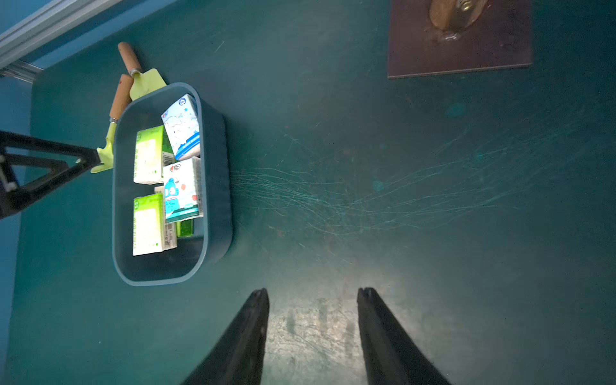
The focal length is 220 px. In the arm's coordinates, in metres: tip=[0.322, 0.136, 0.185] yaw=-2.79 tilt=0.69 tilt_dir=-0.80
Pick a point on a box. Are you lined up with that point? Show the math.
Box: at (217, 186)
Spot straight below the gripper: (355, 250)
Error right in the image ≈ -0.175 m
Error up in the image ≈ 0.074 m
Image right, in the arm's axes = (cos(yaw), sin(yaw)) = (cos(-2.79), sin(-2.79)) = (-0.939, -0.344)
Image up, in the arm's axes = (-sin(yaw), cos(yaw)) = (0.344, -0.939)
Move = error right * image right + error up * image up = -0.175 * (-0.939, -0.344) + 0.074 * (0.344, -0.939) = (0.190, -0.009) m
New position = tip + move = (0.322, 0.136) + (0.190, -0.009) = (0.512, 0.127) m
Length of the move = sqrt(0.190^2 + (-0.009)^2) = 0.190 m
Lined up (within 0.02 m)? 0.190 >= 0.02, so no
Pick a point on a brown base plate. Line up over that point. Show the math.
Brown base plate: at (459, 43)
Spot straight below the gripper: (355, 250)
Error right in the image ≈ 0.126 m
Error up in the image ≈ 0.223 m
Image right, in the arm's axes = (cos(yaw), sin(yaw)) = (cos(-2.79), sin(-2.79)) = (-0.939, -0.344)
Image up, in the arm's axes = (-sin(yaw), cos(yaw)) = (0.344, -0.939)
Move = error right * image right + error up * image up = 0.126 * (-0.939, -0.344) + 0.223 * (0.344, -0.939) = (-0.042, -0.253) m
New position = tip + move = (0.322, 0.136) + (-0.042, -0.253) = (0.280, -0.117) m
Length of the move = sqrt((-0.042)^2 + (-0.253)^2) = 0.256 m
Lined up already (within 0.02 m)? 0.256 >= 0.02, so no
